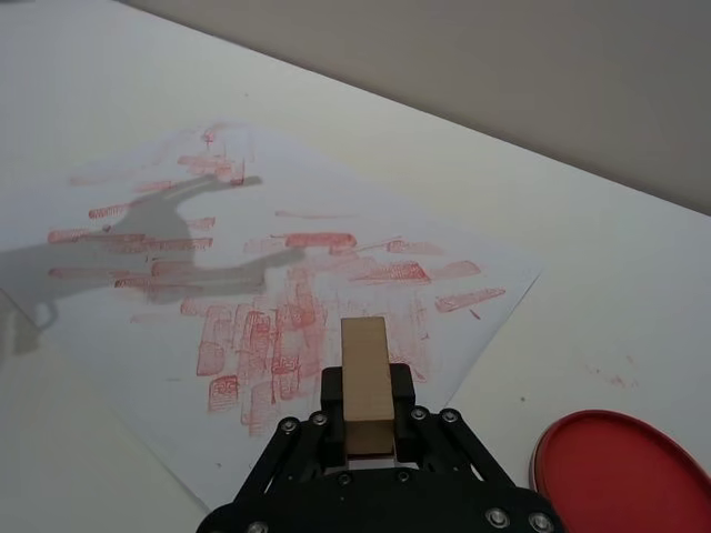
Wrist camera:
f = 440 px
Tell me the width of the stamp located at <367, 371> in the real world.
It's about 1.7cm across.
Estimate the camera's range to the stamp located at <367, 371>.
The camera is 15.6cm from the stamp located at <367, 371>.
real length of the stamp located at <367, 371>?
Somewhere around 4.9cm.
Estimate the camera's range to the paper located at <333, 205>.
Close to 28.2cm.
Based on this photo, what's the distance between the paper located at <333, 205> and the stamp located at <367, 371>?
The distance is about 14.8cm.
